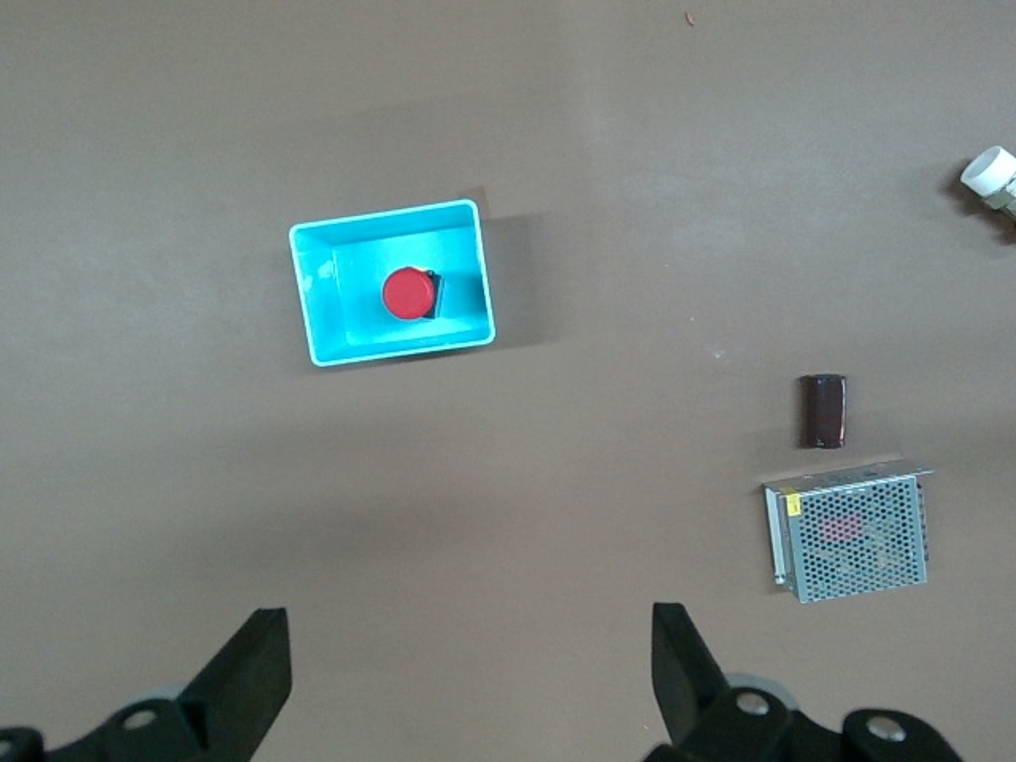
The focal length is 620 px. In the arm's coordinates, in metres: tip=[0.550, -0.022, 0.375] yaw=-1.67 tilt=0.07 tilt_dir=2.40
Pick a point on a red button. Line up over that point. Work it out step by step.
Red button: at (407, 292)
Spot straight below the gripper: (520, 395)
Offset right in the picture: about -0.079 m
Offset up in the picture: about 0.091 m
Picture right, in the arm's axes = (cos(yaw), sin(yaw)) = (cos(-1.67), sin(-1.67)) = (-0.099, -0.995)
Picture up, in the arm's axes = (-sin(yaw), cos(yaw)) = (0.995, -0.099)
Move = offset right * picture right + offset up * picture up = -0.079 * (-0.099, -0.995) + 0.091 * (0.995, -0.099) = (0.098, 0.070) m
Target = tip + move = (0.550, -0.022) + (0.098, 0.070) = (0.648, 0.048) m
Length of the move = sqrt(0.098^2 + 0.070^2) = 0.120 m
Lined up before moving (within 0.02 m)? 0.120 >= 0.02, so no
